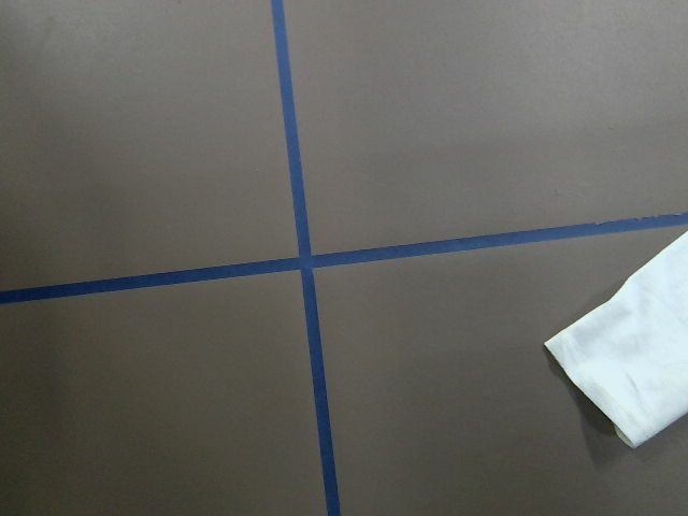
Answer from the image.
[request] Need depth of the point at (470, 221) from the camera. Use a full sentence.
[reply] The range from the camera to the point at (470, 221) is 39.6 centimeters.
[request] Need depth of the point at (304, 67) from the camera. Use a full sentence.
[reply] The range from the camera to the point at (304, 67) is 41.0 centimeters.
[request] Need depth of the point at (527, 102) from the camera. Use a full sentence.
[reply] The range from the camera to the point at (527, 102) is 40.5 centimeters.
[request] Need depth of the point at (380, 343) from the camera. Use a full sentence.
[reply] The range from the camera to the point at (380, 343) is 38.6 centimeters.
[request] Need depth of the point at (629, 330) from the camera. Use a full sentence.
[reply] The range from the camera to the point at (629, 330) is 38.1 centimeters.
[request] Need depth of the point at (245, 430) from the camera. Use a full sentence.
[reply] The range from the camera to the point at (245, 430) is 38.0 centimeters.
